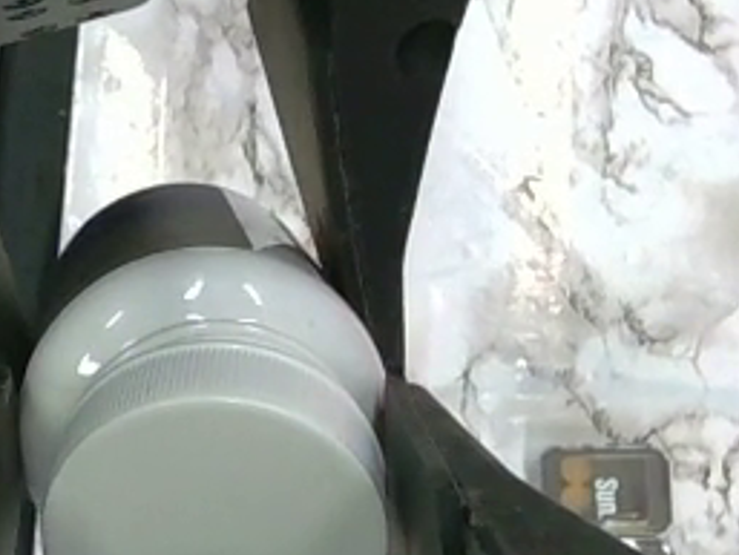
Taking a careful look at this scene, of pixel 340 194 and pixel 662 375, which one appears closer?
pixel 340 194

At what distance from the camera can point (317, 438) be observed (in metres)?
0.119

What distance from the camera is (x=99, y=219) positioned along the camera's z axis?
184 mm

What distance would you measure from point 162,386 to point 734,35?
332 mm

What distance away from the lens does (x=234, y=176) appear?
400 millimetres

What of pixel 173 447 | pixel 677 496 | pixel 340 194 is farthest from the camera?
pixel 677 496

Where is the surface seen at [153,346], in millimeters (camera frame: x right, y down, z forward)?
(-25, 8, 131)

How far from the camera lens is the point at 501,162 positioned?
1.308ft

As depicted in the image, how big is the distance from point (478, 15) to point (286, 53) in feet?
0.857

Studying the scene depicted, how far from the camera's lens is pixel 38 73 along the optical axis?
40.5 centimetres

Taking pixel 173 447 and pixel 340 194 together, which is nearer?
pixel 173 447

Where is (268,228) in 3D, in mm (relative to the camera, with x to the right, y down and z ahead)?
(-16, -8, 176)

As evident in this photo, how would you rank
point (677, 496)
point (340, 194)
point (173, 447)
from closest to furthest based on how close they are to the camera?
point (173, 447)
point (340, 194)
point (677, 496)

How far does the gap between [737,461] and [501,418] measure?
0.078 meters

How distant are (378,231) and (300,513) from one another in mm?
48

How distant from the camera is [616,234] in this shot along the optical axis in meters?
0.396

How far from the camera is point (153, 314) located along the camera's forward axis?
5.49 inches

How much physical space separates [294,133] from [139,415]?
65mm

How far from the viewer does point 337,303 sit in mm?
150

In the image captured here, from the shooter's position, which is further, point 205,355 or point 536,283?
point 536,283

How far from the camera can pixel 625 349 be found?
1.290 ft

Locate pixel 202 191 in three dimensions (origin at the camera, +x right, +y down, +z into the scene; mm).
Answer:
(-29, -15, 190)

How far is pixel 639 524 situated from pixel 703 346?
2.63 inches
